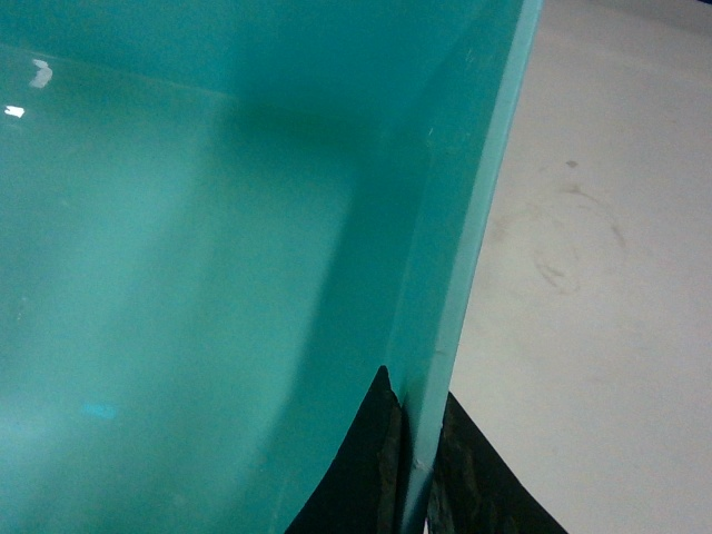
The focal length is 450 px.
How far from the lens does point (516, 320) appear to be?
242 mm

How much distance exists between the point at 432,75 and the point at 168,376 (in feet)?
0.48

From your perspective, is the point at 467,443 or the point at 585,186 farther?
the point at 585,186

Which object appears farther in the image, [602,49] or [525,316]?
[602,49]

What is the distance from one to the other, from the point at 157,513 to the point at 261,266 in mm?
97

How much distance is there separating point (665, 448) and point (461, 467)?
0.702ft

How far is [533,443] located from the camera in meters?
0.22

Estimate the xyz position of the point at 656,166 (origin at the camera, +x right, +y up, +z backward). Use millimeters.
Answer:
(186, 70, -282)

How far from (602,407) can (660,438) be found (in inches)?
1.23

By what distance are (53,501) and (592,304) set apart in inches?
10.28

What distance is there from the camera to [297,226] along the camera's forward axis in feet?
0.61

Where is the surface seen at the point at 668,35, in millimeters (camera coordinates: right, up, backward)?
(220, 174, -322)

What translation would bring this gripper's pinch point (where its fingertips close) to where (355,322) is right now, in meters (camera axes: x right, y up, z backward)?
(-0.012, 0.005, -0.076)

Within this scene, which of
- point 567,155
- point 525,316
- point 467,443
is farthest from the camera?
point 567,155

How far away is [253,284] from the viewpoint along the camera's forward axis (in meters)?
0.18

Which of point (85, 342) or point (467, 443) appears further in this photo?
point (85, 342)

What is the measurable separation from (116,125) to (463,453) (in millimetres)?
192

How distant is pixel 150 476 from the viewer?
0.530 feet

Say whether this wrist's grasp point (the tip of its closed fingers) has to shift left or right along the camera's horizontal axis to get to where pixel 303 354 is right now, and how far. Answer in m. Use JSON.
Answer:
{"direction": "left", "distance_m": 0.033}

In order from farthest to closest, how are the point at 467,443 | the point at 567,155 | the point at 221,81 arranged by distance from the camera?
the point at 567,155
the point at 221,81
the point at 467,443

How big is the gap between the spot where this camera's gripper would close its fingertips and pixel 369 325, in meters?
0.08

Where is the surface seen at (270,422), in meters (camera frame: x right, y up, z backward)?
(-0.035, -0.055, -0.168)

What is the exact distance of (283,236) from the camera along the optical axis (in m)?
0.18

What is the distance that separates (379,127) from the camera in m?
0.19

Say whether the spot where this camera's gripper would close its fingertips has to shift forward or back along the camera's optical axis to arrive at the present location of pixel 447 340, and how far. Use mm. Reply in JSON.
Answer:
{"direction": "back", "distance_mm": 20}

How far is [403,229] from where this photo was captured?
184mm

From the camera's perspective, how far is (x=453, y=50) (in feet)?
0.46
